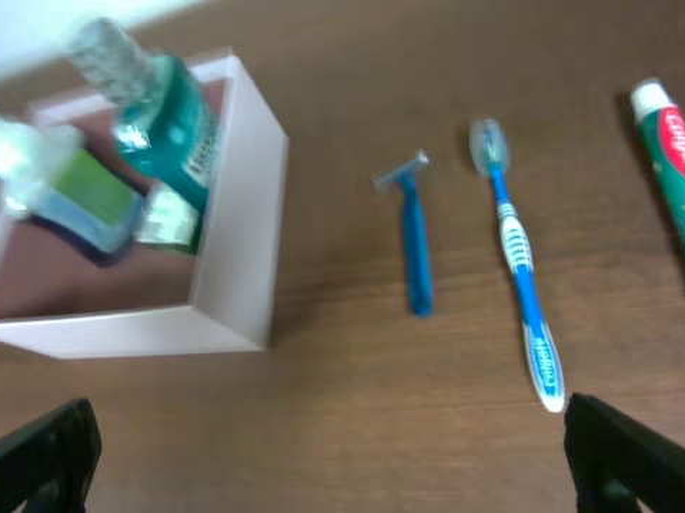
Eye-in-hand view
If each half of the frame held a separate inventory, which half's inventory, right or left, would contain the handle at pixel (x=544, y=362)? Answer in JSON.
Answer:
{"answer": "right"}
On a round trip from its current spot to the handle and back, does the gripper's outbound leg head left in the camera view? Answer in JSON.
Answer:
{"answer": "no"}
